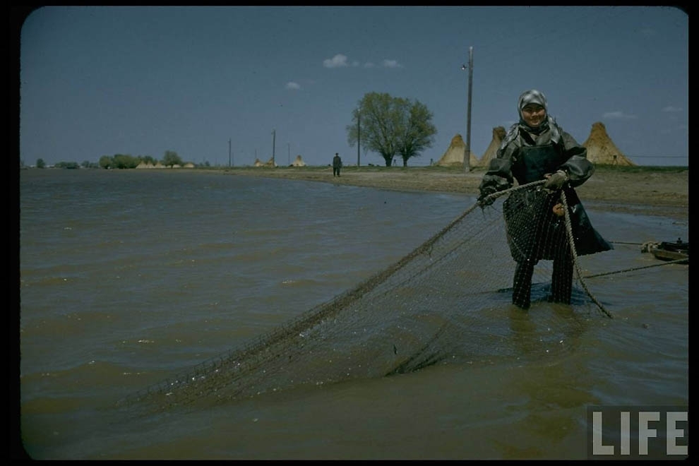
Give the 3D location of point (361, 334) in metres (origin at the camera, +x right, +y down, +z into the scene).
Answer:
(0.08, 0.66, 3.42)

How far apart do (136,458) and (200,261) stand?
4.30 m

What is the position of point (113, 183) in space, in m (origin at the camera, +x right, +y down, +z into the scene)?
(-14.48, -3.05, 32.00)

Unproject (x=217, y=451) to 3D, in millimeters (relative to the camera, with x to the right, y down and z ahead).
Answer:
(-548, 905, 2162)

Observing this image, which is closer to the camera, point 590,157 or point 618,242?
point 618,242

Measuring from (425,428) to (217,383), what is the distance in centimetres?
106

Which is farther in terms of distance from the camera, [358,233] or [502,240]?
[358,233]

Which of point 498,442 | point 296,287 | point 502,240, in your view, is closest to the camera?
point 498,442

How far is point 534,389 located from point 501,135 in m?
2.38

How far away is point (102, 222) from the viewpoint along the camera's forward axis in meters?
10.1

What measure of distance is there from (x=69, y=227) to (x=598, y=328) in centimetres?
875

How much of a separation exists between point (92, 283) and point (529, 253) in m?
4.09

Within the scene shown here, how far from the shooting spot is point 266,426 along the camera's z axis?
2354 millimetres

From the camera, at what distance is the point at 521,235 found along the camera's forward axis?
3906 mm

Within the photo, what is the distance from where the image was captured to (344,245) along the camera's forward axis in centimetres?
754

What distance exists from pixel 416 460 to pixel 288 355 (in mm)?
999

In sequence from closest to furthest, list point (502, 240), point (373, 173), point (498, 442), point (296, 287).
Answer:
point (498, 442), point (502, 240), point (296, 287), point (373, 173)

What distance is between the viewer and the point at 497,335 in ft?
11.6

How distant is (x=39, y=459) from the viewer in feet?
7.15

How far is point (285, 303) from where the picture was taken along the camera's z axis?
454 cm

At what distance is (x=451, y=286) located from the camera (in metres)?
3.87

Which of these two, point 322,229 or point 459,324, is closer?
point 459,324

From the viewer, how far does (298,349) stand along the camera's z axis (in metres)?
2.87
